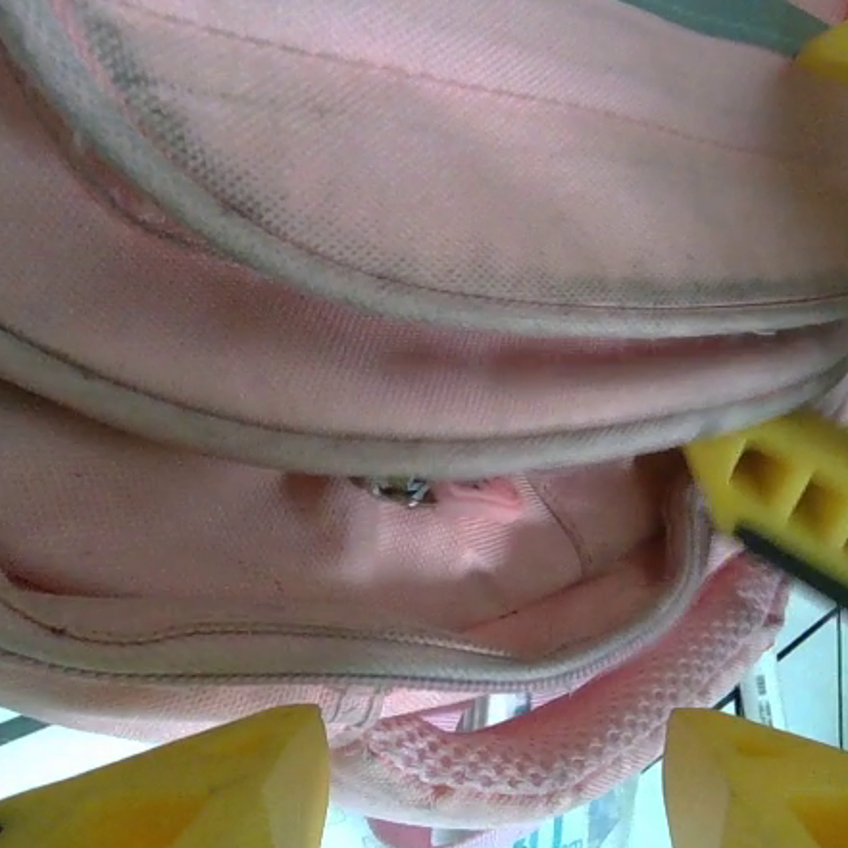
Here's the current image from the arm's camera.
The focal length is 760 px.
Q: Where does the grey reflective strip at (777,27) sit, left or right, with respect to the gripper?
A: right
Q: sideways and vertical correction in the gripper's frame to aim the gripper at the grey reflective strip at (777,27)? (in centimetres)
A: 5.2 to the right and 8.3 up
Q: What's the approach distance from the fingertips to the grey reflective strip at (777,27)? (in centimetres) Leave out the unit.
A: 9.1
